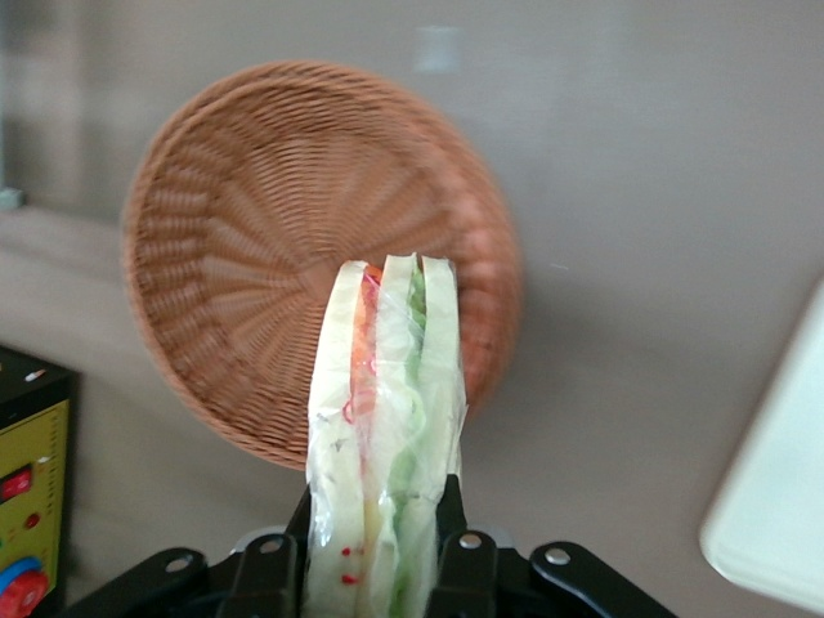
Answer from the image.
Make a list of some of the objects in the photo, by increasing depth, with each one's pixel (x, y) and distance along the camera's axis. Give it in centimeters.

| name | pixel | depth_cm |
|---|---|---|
| white plastic tray | [764, 531] | 38.5 |
| brown wicker basket | [245, 209] | 39.5 |
| yellow black control box | [37, 399] | 43.9 |

